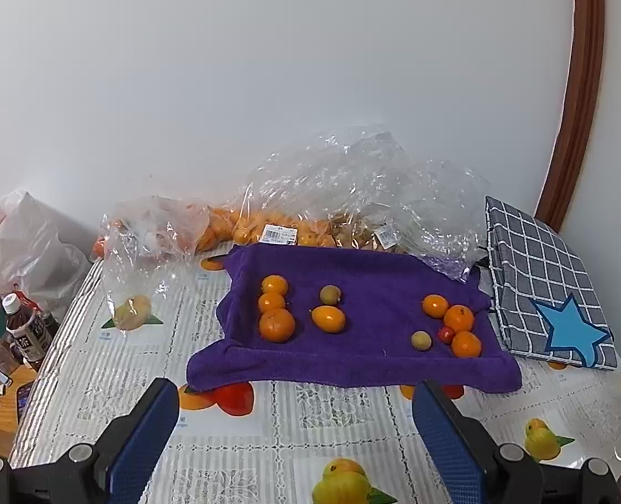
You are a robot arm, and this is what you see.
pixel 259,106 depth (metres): 0.54
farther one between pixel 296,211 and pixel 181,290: pixel 296,211
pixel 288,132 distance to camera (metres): 0.57
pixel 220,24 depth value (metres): 0.45
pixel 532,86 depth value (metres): 0.55
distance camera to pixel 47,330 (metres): 0.43
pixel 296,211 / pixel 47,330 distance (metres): 0.48
